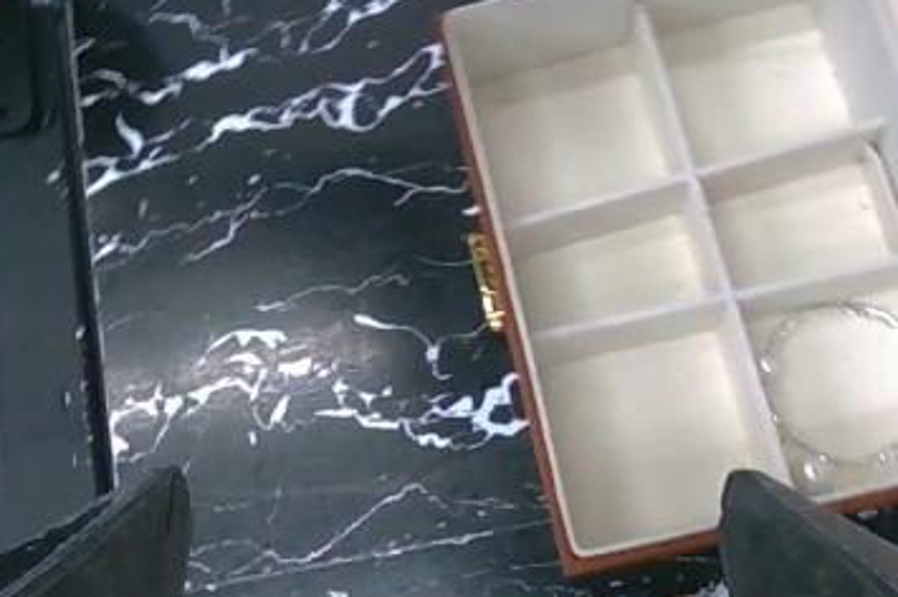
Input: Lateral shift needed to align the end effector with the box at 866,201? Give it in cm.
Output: right by 17.4 centimetres
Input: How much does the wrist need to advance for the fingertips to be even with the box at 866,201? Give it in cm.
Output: 24.0 centimetres
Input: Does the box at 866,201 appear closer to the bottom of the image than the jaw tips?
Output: no
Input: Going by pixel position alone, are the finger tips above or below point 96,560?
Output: above
